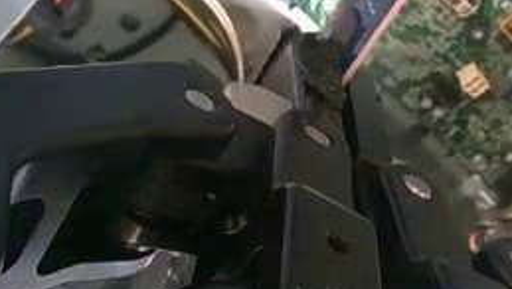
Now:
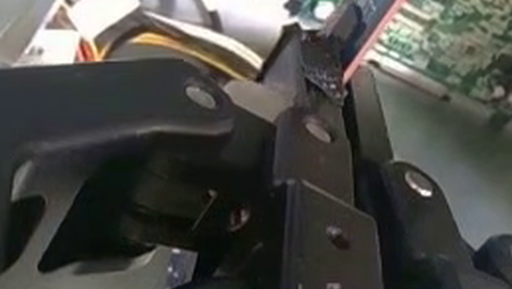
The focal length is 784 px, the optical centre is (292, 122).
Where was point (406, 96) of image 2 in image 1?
hidden
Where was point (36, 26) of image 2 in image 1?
out of view
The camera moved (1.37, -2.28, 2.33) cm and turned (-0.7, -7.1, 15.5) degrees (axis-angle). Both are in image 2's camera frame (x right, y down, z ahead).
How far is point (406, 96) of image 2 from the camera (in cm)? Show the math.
Same point in image 1: hidden, so can't triangulate
Estimated depth ≈ 33.8 cm
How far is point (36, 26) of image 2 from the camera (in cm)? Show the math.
Same point in image 1: out of view, so can't triangulate
Estimated depth ≈ 21.7 cm
